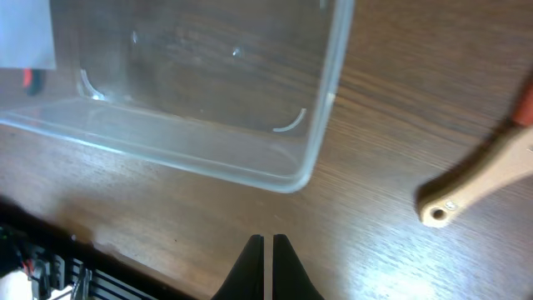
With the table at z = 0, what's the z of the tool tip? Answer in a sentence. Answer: The tool tip's height over the table is 0.194 m.
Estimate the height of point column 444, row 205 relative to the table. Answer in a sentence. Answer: Point column 444, row 205 is 0.017 m above the table.
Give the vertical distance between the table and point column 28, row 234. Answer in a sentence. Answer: Point column 28, row 234 is 0.019 m above the table.
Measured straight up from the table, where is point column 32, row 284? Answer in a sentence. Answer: Measured up from the table, point column 32, row 284 is at 0.030 m.
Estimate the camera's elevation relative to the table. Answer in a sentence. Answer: The camera is 0.273 m above the table.
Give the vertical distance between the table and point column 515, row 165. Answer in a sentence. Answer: Measured up from the table, point column 515, row 165 is at 0.016 m.
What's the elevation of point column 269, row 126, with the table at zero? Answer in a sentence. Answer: Point column 269, row 126 is 0.000 m above the table.
